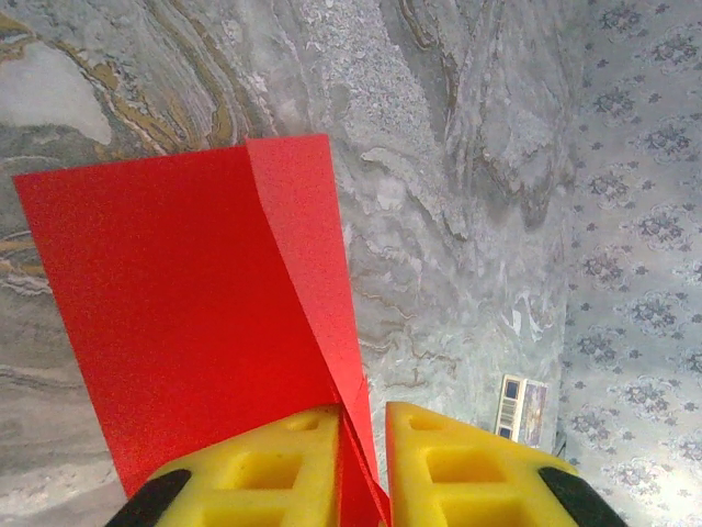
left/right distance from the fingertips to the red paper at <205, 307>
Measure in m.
0.039 to the left

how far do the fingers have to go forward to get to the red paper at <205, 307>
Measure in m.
0.022

